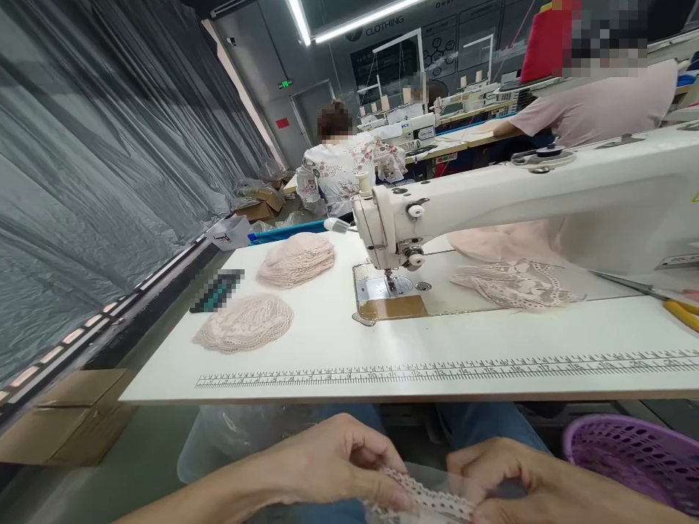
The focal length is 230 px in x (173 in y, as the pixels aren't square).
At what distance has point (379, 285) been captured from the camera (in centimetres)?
43.0

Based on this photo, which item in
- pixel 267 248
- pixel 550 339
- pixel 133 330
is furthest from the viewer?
pixel 133 330

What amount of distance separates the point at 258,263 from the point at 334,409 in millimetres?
432

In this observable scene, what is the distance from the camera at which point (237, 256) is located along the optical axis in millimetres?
646

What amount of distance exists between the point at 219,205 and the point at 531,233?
3332mm

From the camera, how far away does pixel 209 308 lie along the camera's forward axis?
18.73 inches

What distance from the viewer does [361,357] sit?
31.2 centimetres

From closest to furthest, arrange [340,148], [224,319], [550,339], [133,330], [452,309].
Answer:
[550,339], [452,309], [224,319], [340,148], [133,330]

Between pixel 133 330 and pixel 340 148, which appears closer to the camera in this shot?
pixel 340 148

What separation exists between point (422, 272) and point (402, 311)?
114 millimetres

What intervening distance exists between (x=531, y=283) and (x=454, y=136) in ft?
4.967

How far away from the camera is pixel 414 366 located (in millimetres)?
291

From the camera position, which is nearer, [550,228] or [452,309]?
[452,309]

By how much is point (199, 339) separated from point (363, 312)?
0.303 metres

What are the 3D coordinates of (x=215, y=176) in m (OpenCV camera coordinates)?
(-1.753, -1.502, 2.752)

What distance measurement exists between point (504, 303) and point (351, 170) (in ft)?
3.101

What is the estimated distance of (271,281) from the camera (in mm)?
494

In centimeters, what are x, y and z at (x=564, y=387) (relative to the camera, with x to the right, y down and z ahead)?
(21.1, 16.7, 26.1)

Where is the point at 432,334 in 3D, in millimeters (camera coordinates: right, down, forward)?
(108, 129, 324)

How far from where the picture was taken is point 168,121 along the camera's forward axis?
2147mm

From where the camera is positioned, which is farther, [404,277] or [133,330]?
[133,330]

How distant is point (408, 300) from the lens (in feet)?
1.273

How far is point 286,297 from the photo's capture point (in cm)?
44.0
